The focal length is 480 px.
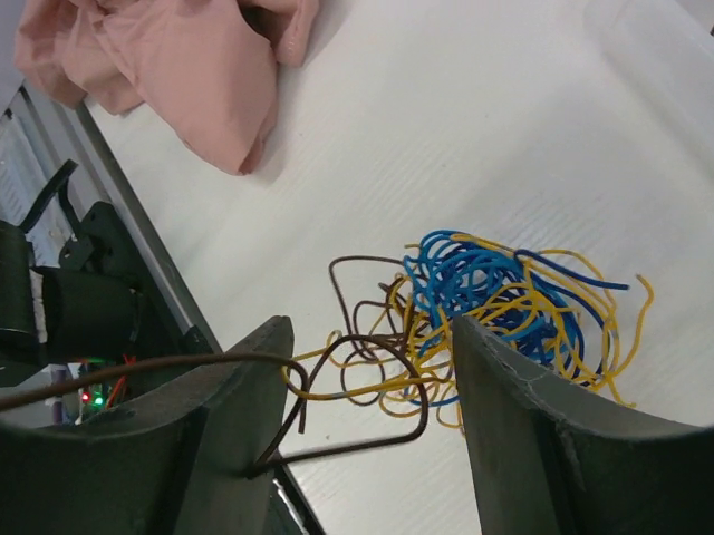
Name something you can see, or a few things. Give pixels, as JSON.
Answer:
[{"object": "brown strand", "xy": [423, 388]}]

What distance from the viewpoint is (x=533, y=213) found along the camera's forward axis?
0.227 m

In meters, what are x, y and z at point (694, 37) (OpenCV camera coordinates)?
(0.120, -0.082, 0.165)

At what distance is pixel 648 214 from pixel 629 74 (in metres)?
0.066

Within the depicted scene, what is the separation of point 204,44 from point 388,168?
129 millimetres

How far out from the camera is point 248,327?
0.309 meters

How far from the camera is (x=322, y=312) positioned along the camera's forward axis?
281mm

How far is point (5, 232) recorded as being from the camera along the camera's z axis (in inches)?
10.47

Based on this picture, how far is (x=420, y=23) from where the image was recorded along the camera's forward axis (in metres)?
0.274

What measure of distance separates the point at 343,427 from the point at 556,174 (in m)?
0.171

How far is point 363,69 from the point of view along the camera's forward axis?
28.9 cm

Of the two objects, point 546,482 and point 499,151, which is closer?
point 546,482

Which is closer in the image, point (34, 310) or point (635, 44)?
point (635, 44)

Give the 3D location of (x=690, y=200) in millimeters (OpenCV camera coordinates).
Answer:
(140, -28, 195)

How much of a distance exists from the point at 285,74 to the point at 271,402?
0.847 feet

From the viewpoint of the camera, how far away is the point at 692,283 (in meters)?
0.191

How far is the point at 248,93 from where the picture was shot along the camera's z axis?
29.0 cm
